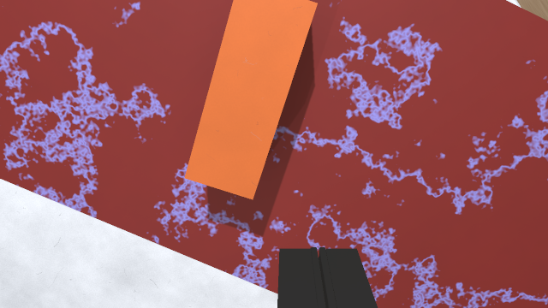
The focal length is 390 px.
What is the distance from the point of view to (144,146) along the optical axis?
316 mm

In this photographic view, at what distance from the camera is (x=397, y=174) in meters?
0.314

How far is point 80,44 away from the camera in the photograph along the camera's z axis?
0.297 meters

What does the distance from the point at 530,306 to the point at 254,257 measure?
241mm

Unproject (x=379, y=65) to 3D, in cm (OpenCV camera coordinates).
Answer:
(7.9, -6.6, 29.3)

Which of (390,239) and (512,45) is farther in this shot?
(390,239)

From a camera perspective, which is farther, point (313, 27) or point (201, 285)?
point (201, 285)

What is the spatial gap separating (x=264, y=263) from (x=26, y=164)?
0.699ft

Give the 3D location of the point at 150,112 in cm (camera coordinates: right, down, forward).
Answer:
(-9.7, -3.3, 30.9)

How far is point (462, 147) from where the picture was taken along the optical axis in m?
0.306

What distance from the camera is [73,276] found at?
13.80 inches

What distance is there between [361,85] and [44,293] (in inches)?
13.06

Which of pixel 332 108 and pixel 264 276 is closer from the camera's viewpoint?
pixel 332 108

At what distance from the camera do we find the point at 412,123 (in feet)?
0.994

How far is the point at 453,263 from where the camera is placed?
33.2cm

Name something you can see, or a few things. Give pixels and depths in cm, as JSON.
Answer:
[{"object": "block", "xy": [248, 92], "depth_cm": 23.3}]

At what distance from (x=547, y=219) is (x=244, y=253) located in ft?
0.818

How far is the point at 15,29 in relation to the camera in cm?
29.6
